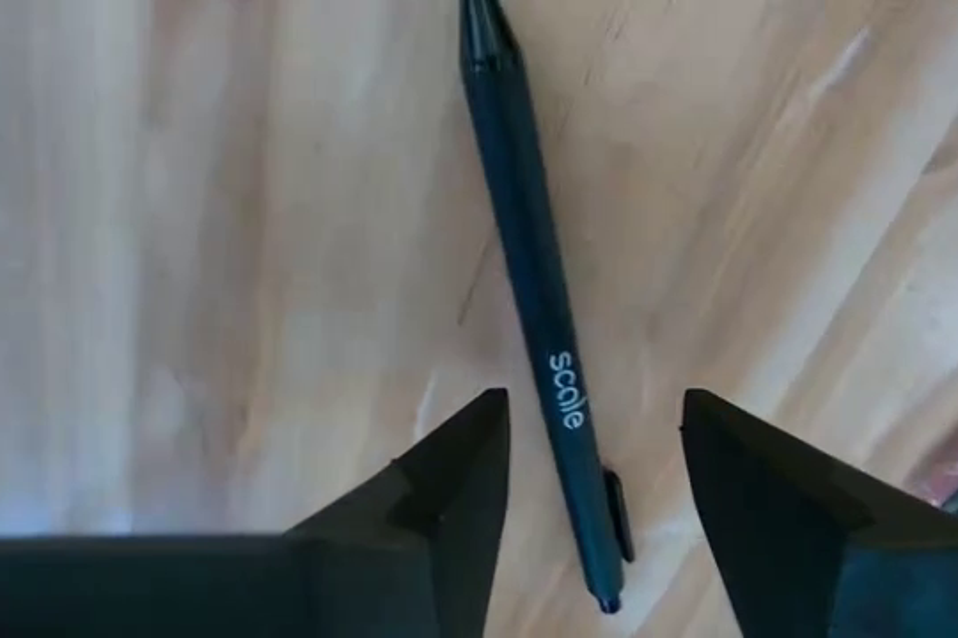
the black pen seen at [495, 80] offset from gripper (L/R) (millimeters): left by 18
